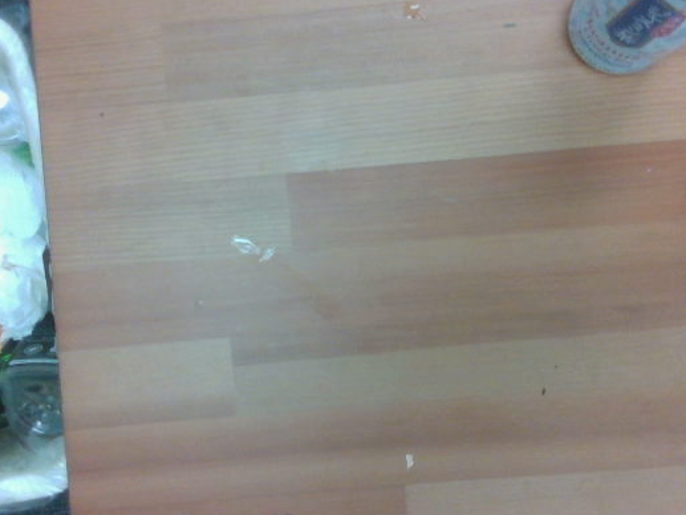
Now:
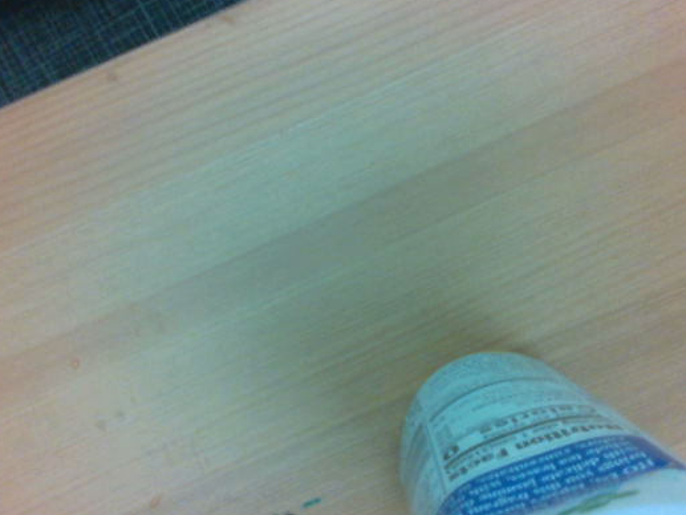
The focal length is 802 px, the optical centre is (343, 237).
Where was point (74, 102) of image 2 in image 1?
out of view
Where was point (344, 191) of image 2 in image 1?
out of view
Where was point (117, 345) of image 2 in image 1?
out of view
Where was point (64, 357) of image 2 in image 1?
out of view
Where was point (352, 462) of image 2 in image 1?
[533, 11]
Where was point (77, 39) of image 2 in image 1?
out of view
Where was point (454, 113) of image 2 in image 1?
out of view
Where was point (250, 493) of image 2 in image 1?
[476, 10]
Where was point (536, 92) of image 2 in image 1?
out of view
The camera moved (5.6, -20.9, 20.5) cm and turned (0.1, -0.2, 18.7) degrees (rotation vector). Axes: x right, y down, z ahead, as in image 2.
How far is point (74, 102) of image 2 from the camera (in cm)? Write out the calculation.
Same point in image 1: out of view, so can't triangulate
Depth by eye ≈ 22.7 cm
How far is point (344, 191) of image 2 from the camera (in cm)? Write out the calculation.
Same point in image 1: out of view, so can't triangulate
Depth by eye ≈ 22.6 cm
